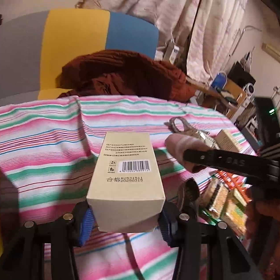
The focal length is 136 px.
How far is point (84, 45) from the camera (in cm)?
56.0
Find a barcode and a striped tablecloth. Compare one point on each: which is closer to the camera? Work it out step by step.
Barcode: at (135, 166), depth ≈ 11.0 cm
Striped tablecloth: at (40, 141), depth ≈ 20.6 cm
Comparison: 11.0 < 20.6
Closer to the camera: barcode
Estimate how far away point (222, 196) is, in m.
0.217
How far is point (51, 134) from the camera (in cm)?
22.2
